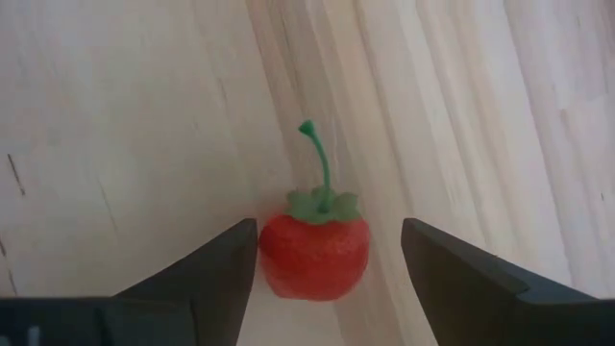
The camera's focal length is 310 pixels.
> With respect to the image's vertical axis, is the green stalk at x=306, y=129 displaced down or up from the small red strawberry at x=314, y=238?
up
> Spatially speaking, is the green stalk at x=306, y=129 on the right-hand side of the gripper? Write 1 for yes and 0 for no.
0
